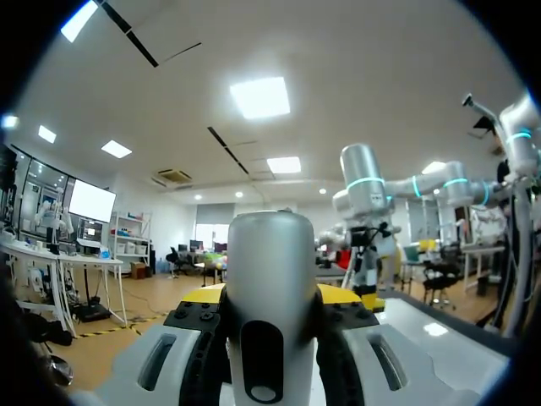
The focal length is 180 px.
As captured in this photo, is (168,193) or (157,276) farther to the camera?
(168,193)

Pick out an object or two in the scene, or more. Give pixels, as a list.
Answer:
- probe (270, 288)

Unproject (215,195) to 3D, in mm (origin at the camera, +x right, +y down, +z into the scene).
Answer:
(-1811, -404, 5231)

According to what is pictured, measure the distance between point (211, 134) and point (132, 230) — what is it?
3.627 m

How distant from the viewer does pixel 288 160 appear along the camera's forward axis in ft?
11.066

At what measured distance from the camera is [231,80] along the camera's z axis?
153.5cm

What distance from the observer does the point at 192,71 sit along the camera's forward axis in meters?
1.306

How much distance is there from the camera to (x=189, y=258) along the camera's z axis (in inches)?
201.40

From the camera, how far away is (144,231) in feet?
13.461

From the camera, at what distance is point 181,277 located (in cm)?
430.1

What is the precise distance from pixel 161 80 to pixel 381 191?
2266 mm

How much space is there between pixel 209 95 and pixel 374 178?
2102 millimetres

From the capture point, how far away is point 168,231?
5.135 m

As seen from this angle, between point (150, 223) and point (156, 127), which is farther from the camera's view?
point (150, 223)

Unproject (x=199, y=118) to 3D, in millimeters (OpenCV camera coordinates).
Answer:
(-1034, -1248, 2096)

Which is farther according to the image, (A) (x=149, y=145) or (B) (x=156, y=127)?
(A) (x=149, y=145)

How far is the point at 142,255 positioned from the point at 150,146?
2.783 metres

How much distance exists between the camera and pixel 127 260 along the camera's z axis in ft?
10.746
